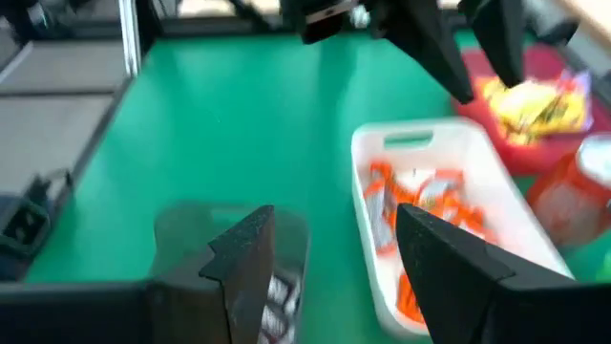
[request] Suppose the white tray near (456, 148) gets nudged to the right in the picture; would it end up more centred?
[reply] no
[request] In the picture, is moving to the white tray near (456, 148) from the centre a move towards or away from the right edge?
[reply] towards
